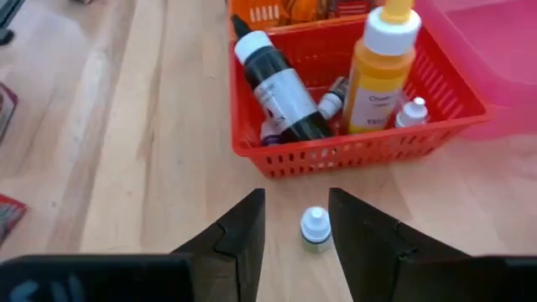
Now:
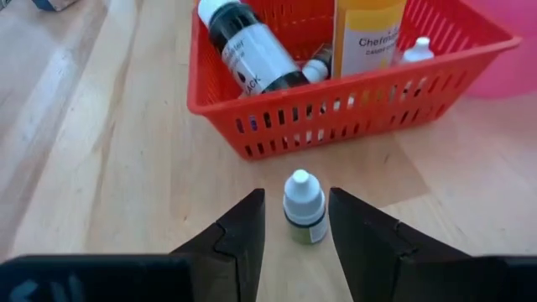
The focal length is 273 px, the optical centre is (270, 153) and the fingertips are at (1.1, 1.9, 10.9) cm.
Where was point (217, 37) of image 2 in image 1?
[252, 76]
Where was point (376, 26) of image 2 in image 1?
[383, 88]
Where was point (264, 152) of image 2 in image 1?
[285, 174]
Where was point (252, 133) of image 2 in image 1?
[278, 164]
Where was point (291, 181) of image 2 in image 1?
[309, 214]
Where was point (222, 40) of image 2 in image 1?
[256, 81]
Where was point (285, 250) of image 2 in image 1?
[296, 256]
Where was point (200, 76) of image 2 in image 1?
[239, 116]
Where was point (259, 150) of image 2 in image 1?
[281, 173]
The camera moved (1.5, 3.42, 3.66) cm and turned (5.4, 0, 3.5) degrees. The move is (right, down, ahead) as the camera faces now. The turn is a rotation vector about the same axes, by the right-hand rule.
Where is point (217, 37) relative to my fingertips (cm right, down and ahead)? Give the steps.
Match in image 1: (252, 76)
Lens distortion: small
Corrected for the turn = (252, 76) rotated by (-5.4, 0, -3.5) degrees = (249, 104)
Disparity in y = 104 - 37 = 67 px
Pixels from centre = 104 - 153 = -49 px
Depth = (focal length * move down - pixels from centre * move ahead) / disparity = (273 * 3.42 - (-49) * 3.66) / 67 = (933.66 - (-179.34)) / 67 = 1113 / 67 = 16.6 cm
Right of the camera = (x - centre x) * depth / focal length = (217 - 270) * 16.6 / 273 = -3.2 cm
Down from the camera = (y - centre y) * depth / focal length = (37 - 153) * 16.6 / 273 = -7.1 cm
Offset = (right, down, depth) - fingertips = (-3.2, -7.1, 16.6) - (1.1, 1.9, 10.9) = (-4.3, -9.0, 5.7) cm
Between the fingers? no
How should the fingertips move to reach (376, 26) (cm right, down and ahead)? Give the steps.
Match in image 1: (383, 88)
Lens distortion: small
Corrected for the turn = (383, 88) rotated by (-5.4, 0, -3.5) degrees = (378, 108)
Disparity in y = 108 - 26 = 82 px
Pixels from centre = 108 - 153 = -45 px
Depth = (focal length * move down - pixels from centre * move ahead) / disparity = (273 * 3.42 - (-45) * 3.66) / 82 = (933.66 - (-164.7)) / 82 = 1098.36 / 82 = 13.4 cm
Right of the camera = (x - centre x) * depth / focal length = (376 - 270) * 13.4 / 273 = 5.2 cm
Down from the camera = (y - centre y) * depth / focal length = (26 - 153) * 13.4 / 273 = -6.2 cm
Offset = (right, down, depth) - fingertips = (5.2, -6.2, 13.4) - (1.1, 1.9, 10.9) = (4.1, -8.1, 2.5) cm
Between the fingers? no
